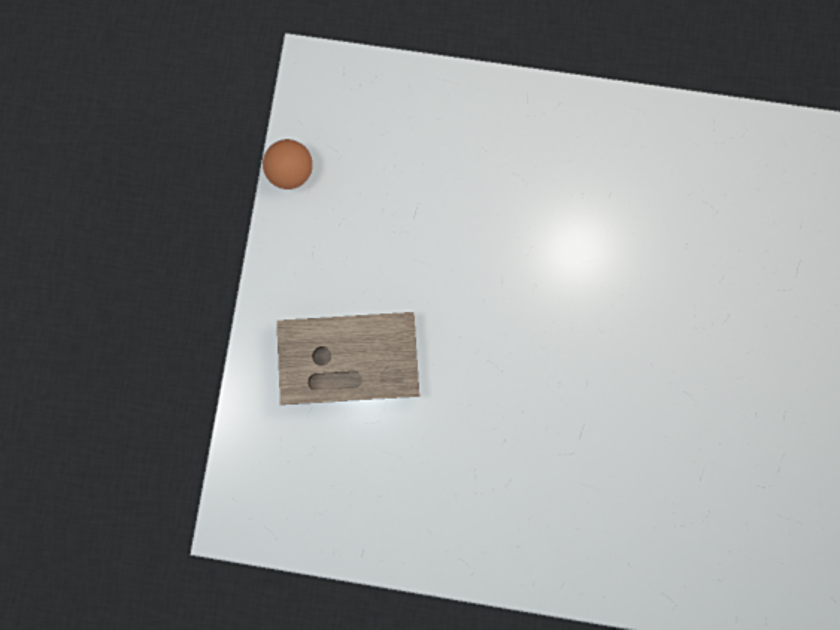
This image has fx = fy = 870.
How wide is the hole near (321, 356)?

2.5 centimeters

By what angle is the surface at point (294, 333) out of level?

0 deg

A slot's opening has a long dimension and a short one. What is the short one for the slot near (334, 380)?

2.2 centimeters

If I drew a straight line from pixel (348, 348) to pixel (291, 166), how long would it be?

24.5 centimeters

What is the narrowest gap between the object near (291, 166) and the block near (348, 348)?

17.3 centimeters

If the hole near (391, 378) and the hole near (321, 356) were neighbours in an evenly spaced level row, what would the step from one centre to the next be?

9.3 centimeters

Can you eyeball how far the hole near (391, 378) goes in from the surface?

0.5 centimeters

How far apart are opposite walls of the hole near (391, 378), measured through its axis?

3.1 centimeters

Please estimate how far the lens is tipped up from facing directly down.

6 deg

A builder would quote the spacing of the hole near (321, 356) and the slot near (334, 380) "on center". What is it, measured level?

3.6 centimeters

